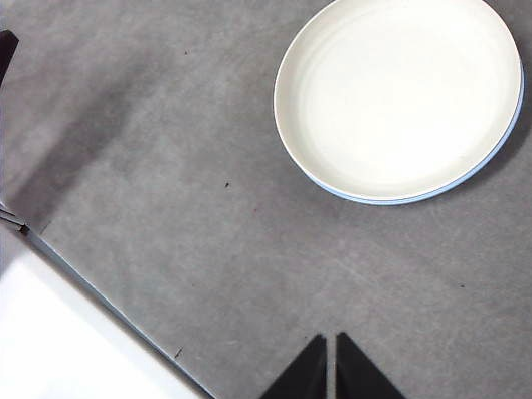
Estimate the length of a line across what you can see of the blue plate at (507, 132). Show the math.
Real size ≈ 20.5 cm
Edges: (273, 103), (522, 103)
Size in pixels = 522 - 273 = 249 px
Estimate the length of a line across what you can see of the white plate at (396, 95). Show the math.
Real size ≈ 20.4 cm
Edges: (273, 102), (521, 102)
Size in pixels = 521 - 273 = 248 px
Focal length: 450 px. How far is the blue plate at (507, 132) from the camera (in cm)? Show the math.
Depth = focal length · real size / size in pixels = 450 · 20.5 / 249 = 37.0 cm
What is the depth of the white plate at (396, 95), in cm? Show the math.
Depth = focal length · real size / size in pixels = 450 · 20.4 / 248 = 37.0 cm
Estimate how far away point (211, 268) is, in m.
0.404
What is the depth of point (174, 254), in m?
0.420
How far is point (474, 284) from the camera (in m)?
0.335
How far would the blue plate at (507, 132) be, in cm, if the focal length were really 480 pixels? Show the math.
Depth = focal length · real size / size in pixels = 480 · 20.5 / 249 = 39.5 cm
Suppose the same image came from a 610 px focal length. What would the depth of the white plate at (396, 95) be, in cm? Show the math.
Depth = focal length · real size / size in pixels = 610 · 20.4 / 248 = 50.2 cm
